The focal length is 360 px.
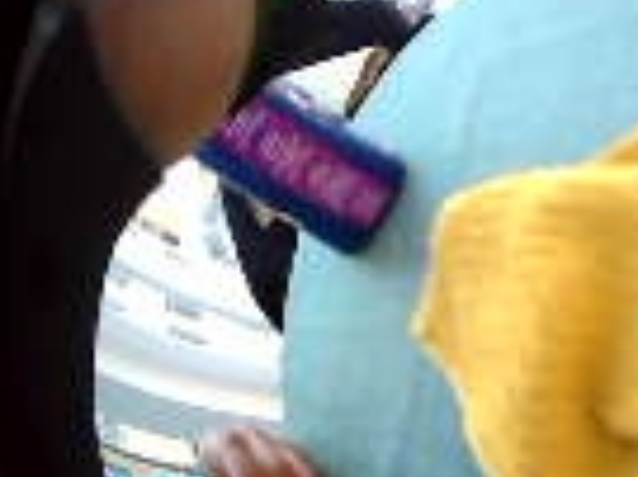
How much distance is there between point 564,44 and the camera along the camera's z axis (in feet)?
0.639

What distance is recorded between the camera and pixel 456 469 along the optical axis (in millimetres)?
164

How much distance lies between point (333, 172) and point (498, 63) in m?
0.161

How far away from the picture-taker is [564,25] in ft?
0.664

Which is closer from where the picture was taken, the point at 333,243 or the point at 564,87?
the point at 564,87

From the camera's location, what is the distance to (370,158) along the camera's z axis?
0.293 m

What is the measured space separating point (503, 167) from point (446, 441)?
0.544ft

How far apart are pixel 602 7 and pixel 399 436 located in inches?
13.14

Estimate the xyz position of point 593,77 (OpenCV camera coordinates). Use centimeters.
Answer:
(15.3, -10.3, 16.1)

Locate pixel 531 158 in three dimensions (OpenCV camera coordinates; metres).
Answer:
(0.119, -0.049, 0.184)

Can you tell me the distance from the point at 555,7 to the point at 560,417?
311 millimetres

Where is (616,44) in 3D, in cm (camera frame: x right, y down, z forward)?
(16.8, -13.0, 15.2)

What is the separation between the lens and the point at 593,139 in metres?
0.148

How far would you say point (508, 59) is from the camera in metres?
0.246

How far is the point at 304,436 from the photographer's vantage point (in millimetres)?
313

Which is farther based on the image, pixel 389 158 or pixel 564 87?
pixel 389 158

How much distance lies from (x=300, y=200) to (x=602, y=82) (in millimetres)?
238

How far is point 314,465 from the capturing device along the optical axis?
0.290 metres

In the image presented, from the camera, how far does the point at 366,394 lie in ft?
0.814

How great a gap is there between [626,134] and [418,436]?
208mm
